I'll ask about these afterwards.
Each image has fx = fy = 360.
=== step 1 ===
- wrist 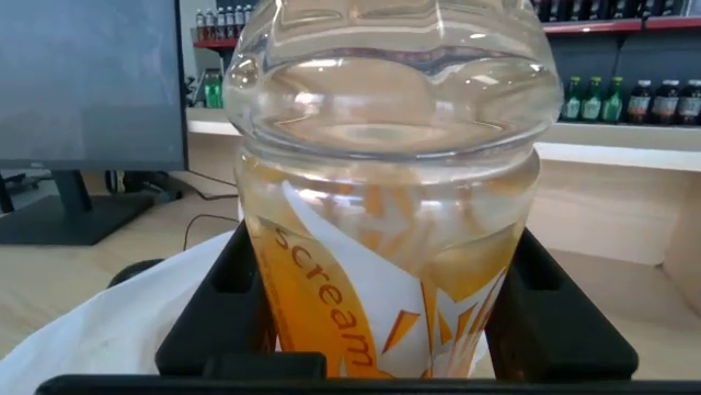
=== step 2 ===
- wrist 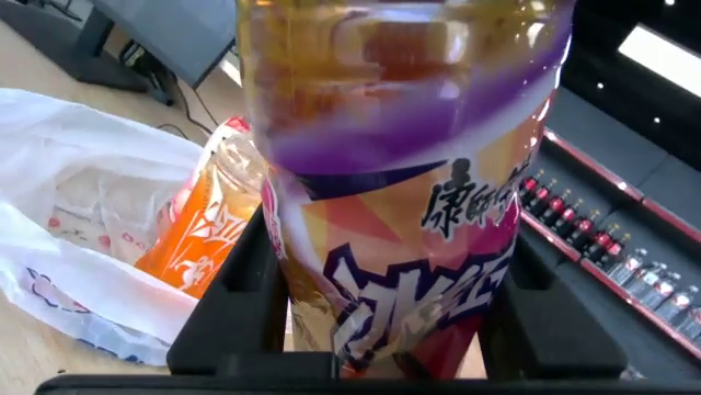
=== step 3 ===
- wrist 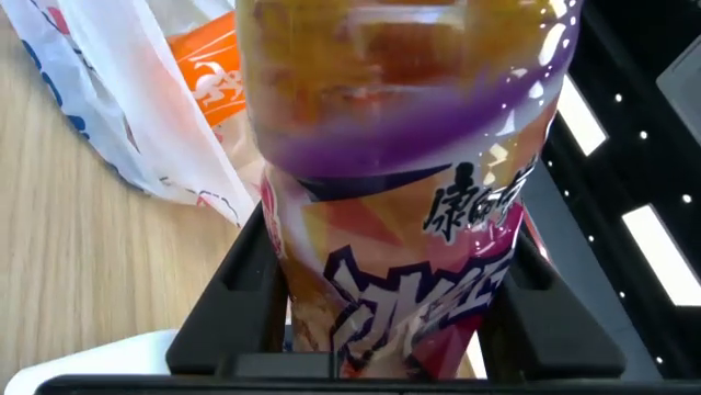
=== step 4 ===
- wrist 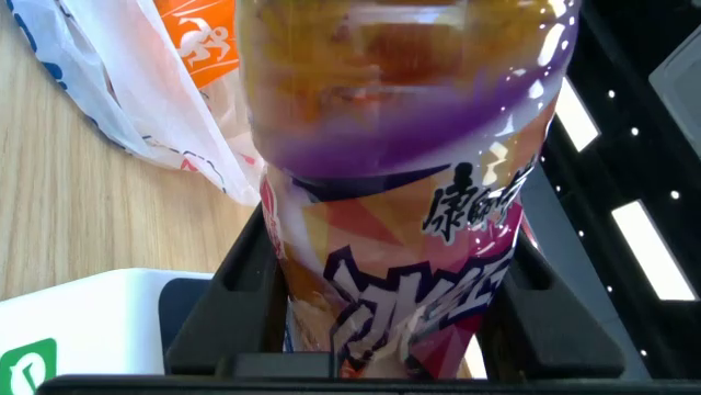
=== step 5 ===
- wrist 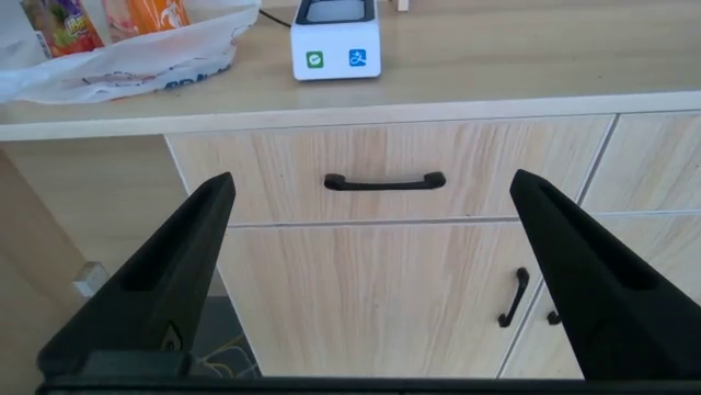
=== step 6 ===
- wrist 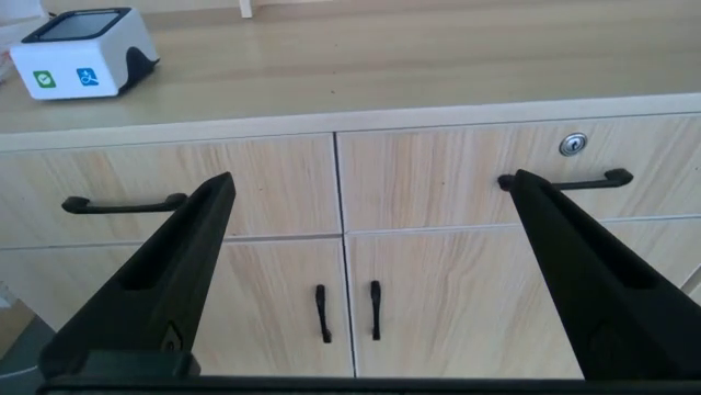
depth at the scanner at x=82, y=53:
35.8 centimetres
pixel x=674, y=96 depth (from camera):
34.6 centimetres
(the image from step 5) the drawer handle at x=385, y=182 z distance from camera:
41.4 centimetres
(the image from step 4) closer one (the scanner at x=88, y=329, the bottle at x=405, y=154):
the bottle
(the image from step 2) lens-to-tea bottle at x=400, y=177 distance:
6.2 centimetres
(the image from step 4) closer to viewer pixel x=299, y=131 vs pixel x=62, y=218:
pixel x=299, y=131
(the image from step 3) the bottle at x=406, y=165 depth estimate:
6.1 centimetres
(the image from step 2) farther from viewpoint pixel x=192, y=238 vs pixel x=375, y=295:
pixel x=192, y=238
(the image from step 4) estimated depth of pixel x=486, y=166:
6.3 centimetres
